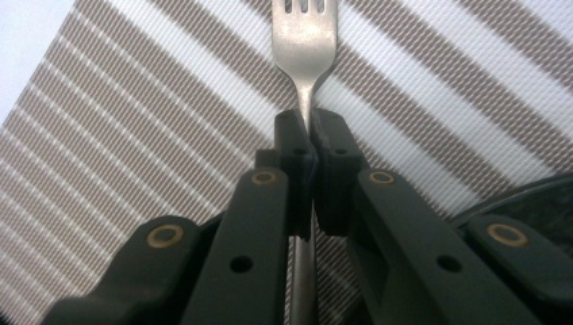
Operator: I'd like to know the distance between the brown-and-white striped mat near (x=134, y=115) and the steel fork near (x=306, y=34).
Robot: 78 millimetres
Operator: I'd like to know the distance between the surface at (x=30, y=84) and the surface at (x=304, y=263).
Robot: 139 millimetres
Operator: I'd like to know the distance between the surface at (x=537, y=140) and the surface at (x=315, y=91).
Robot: 79 millimetres
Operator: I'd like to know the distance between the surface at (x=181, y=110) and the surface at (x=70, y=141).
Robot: 54 millimetres
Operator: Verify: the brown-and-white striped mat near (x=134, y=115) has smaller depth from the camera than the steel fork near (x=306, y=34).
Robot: No
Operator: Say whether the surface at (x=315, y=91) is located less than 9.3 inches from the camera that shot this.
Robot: Yes
